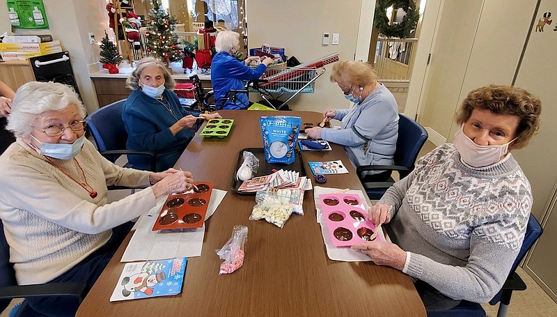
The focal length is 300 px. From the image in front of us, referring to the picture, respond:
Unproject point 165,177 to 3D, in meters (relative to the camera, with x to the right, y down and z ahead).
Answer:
(-0.48, 0.08, 1.27)

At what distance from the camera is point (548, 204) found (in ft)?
6.05

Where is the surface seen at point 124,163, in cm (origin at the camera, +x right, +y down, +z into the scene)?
(-170, 5, 332)

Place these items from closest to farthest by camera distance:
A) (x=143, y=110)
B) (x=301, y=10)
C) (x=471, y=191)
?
1. (x=471, y=191)
2. (x=143, y=110)
3. (x=301, y=10)

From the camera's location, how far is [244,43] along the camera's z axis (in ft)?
14.0

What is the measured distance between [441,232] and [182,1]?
14.6ft

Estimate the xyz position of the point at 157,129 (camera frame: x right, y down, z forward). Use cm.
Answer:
(-81, -20, 203)

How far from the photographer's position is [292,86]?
135 inches

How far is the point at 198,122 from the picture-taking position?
2654 mm

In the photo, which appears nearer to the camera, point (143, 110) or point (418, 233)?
point (418, 233)

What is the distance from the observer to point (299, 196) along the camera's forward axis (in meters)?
1.25

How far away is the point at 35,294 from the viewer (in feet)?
2.94

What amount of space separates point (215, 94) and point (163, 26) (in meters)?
1.21

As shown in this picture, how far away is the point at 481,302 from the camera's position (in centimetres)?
92

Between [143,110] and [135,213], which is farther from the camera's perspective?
[143,110]

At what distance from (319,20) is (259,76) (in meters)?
1.23

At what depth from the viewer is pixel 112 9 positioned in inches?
153

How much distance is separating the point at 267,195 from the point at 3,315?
1.64 meters

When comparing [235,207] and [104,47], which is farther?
[104,47]

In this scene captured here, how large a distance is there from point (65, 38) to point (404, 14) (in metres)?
5.87

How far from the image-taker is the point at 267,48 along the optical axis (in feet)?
12.0

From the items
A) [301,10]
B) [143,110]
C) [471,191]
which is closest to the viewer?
[471,191]

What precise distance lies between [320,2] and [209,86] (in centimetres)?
171
